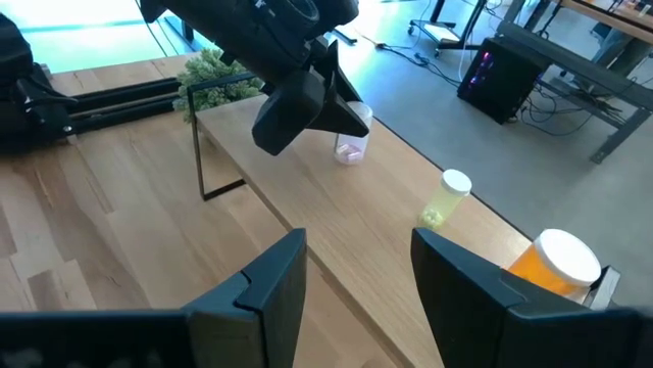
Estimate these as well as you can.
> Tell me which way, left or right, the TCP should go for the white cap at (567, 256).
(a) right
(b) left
(a) right
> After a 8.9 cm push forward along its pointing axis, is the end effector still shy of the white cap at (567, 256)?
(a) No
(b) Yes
(b) Yes
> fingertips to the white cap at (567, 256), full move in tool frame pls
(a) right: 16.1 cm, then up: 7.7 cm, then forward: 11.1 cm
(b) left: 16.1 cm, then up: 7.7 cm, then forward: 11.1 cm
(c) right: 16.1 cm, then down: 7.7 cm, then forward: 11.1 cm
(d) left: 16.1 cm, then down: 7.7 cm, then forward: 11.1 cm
(c) right: 16.1 cm, then down: 7.7 cm, then forward: 11.1 cm
